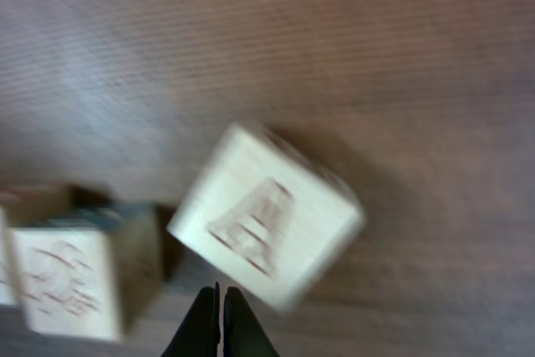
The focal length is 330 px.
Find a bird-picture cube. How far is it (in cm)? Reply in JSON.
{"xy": [89, 253], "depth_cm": 8.3}
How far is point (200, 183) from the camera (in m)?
0.104
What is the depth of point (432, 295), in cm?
9.2
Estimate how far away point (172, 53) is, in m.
0.099
